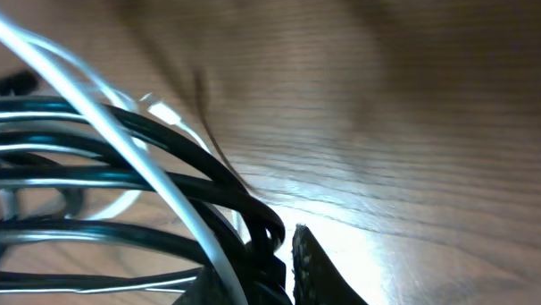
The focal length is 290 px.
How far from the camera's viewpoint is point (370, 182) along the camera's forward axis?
0.528 feet

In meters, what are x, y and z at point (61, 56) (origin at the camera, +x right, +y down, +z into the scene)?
(-0.167, -0.076, 0.225)

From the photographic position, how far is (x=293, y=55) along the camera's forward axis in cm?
16.5

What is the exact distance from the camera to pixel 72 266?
26.3 centimetres

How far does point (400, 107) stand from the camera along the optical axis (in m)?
0.150

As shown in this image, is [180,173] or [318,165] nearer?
[318,165]

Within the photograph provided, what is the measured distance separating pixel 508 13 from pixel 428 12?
3.1 cm

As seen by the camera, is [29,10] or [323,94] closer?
[323,94]

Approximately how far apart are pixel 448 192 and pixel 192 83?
0.531ft

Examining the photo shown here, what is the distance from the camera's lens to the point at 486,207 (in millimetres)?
144

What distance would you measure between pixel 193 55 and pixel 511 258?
208mm

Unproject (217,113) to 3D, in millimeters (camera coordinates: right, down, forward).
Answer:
(-34, -25, 187)

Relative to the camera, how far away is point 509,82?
0.438ft

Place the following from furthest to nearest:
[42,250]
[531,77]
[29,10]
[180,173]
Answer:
[42,250] → [29,10] → [180,173] → [531,77]

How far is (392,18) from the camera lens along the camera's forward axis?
145mm

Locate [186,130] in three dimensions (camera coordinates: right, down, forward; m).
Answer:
(-0.058, -0.015, 0.197)

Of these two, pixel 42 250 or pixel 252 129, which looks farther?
pixel 42 250

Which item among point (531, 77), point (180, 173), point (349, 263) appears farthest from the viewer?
point (180, 173)

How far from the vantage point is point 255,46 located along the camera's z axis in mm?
171

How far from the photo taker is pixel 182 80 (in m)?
0.192

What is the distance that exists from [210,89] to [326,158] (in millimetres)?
85

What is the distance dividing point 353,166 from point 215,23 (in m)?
0.119

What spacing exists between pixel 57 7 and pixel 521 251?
1.110 feet
